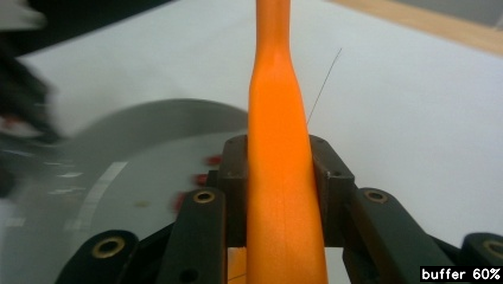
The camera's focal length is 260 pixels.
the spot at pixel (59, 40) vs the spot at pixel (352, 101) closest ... the spot at pixel (352, 101)
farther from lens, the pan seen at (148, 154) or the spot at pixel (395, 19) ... the spot at pixel (395, 19)
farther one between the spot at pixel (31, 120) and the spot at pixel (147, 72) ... the spot at pixel (147, 72)
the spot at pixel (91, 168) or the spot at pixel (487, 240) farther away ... the spot at pixel (91, 168)
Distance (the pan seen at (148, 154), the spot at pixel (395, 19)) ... 34.5 centimeters
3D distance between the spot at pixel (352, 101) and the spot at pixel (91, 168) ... 22.9 centimeters
